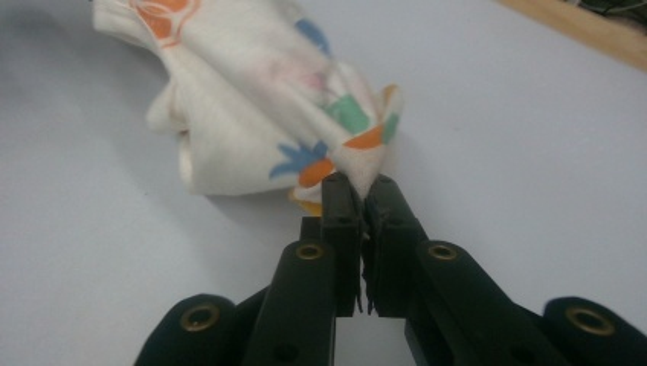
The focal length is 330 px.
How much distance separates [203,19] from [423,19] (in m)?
0.211

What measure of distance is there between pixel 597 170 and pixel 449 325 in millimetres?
193

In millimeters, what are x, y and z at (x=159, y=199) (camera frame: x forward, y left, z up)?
(159, 79, -8)

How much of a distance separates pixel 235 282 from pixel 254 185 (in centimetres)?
6.4

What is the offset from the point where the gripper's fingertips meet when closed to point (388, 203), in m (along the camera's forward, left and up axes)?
(-0.031, -0.007, 0.001)

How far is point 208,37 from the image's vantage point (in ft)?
0.305

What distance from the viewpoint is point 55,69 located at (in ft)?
0.650

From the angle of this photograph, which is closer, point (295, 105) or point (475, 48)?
point (295, 105)

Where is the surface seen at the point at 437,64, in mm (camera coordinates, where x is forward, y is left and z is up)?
(227, -79, 81)

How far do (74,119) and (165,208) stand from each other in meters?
0.079

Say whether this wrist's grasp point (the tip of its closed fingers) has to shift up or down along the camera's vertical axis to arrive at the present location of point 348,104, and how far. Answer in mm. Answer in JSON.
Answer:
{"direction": "up", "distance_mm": 30}

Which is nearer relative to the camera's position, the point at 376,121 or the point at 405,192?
the point at 376,121

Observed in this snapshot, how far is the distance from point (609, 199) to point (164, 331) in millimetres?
220

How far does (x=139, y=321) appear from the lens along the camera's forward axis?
131mm

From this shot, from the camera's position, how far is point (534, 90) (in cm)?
22.1

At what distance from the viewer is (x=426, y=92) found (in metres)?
0.212

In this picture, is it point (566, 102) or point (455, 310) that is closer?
point (455, 310)

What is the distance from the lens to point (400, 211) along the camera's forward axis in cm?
7.8

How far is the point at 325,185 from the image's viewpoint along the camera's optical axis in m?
0.090

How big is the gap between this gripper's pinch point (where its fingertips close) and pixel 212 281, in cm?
7.1

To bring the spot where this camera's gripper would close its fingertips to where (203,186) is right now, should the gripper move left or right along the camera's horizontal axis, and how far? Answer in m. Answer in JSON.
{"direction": "left", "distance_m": 0.045}

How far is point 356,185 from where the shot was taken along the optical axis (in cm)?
9.4

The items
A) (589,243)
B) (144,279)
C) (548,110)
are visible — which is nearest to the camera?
(144,279)

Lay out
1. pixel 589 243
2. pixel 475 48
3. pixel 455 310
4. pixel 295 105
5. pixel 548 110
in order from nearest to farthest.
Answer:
pixel 455 310
pixel 295 105
pixel 589 243
pixel 548 110
pixel 475 48

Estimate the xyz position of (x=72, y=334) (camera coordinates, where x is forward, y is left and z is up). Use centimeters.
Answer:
(12.7, 9.6, -5.9)

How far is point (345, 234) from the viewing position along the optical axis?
0.074m

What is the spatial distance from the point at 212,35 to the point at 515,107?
0.635 ft
